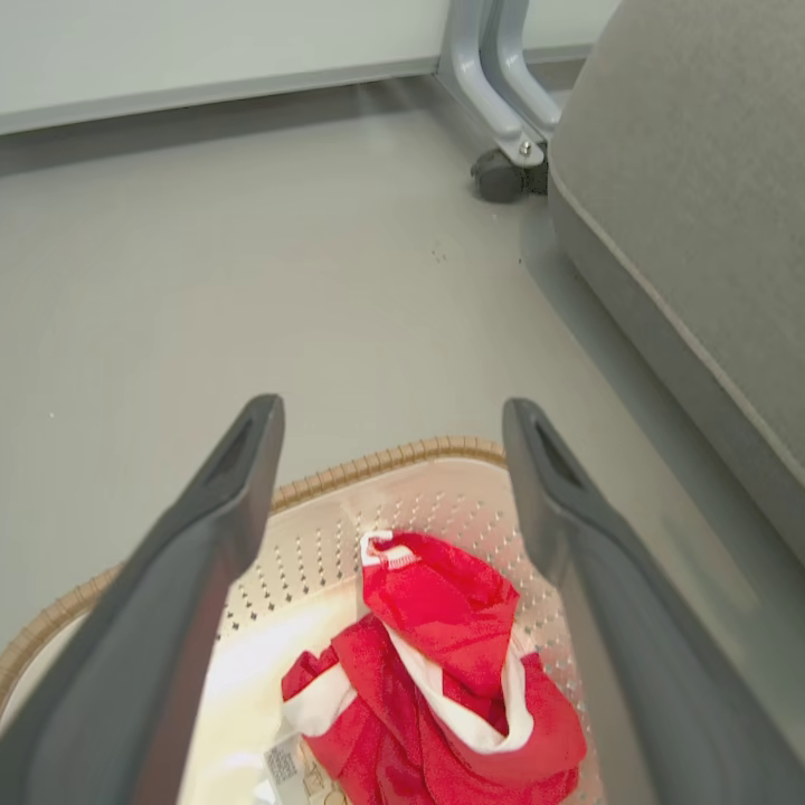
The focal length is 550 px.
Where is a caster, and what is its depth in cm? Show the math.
Position in the image: (496, 174)
Edge pixels: (475, 161), (520, 197)
Size in pixels = √((520 - 475)² + (197 - 161)²) = 58 px
True size ≈ 6.5 cm
Depth = focal length · true size / size in pixels = 550 · 6.5 / 58 = 61.6 cm
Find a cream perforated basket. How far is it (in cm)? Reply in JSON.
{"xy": [427, 488], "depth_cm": 32.3}
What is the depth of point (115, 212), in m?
0.56
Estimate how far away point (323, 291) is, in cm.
53.5
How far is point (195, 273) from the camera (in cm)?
52.7
